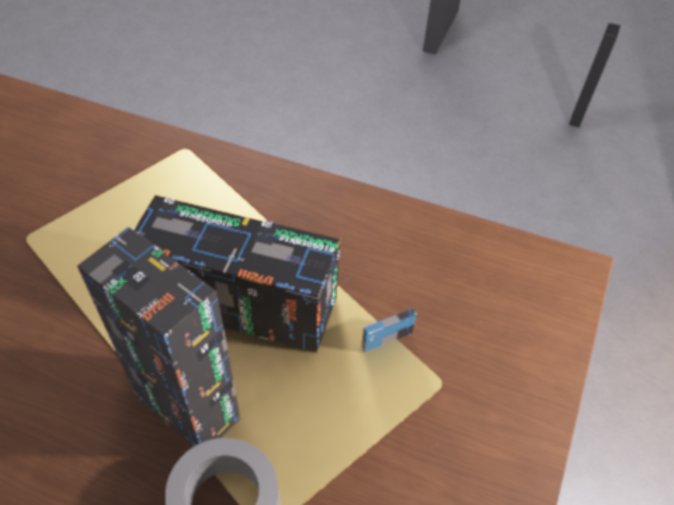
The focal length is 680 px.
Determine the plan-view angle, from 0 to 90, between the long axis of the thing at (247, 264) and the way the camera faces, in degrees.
76

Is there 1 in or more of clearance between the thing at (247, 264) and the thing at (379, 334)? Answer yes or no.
yes

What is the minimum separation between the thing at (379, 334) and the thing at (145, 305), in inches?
7

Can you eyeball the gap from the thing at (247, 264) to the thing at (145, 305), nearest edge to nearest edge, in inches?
3

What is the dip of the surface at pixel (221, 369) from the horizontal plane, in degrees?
90

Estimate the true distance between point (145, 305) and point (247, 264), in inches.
8

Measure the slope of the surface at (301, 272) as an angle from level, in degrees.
0

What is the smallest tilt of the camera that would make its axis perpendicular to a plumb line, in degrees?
51

